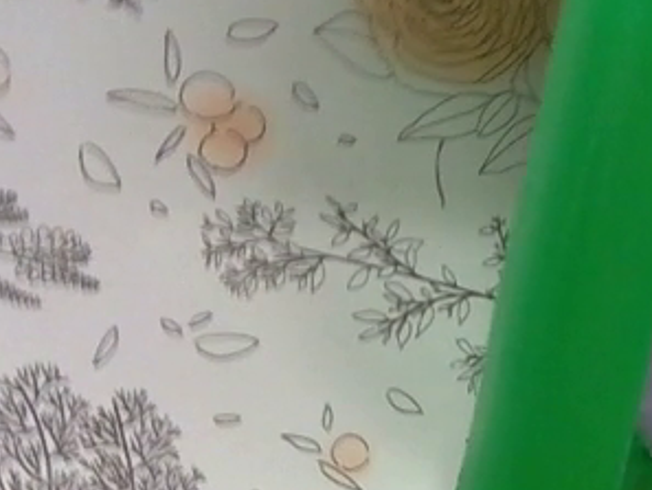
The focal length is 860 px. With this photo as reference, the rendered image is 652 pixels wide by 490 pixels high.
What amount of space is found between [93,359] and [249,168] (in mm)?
44

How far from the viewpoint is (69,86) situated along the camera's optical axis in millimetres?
157

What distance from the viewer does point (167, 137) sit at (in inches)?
6.28

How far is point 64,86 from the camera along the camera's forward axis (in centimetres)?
15.7

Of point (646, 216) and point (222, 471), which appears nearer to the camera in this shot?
point (646, 216)

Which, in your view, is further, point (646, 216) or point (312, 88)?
point (312, 88)

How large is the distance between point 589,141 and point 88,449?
0.121 m

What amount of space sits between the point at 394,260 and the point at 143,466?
0.197ft

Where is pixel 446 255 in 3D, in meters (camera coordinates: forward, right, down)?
(0.167, 0.024, 0.002)

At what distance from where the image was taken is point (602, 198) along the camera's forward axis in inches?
2.74

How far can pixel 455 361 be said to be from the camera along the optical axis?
0.169 m

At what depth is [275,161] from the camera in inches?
6.39

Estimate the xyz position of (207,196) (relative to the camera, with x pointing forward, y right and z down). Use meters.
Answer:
(0.161, -0.021, -0.009)

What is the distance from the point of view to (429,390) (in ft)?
0.553

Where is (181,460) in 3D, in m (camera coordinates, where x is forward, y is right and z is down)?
(0.163, -0.026, 0.040)

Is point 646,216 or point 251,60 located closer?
point 646,216

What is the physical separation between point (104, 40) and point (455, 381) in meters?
0.090

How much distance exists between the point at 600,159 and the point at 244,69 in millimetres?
102

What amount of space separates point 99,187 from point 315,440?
0.200 feet

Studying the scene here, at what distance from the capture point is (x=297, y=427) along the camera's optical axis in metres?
0.166

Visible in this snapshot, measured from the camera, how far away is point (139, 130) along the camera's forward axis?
15.9cm
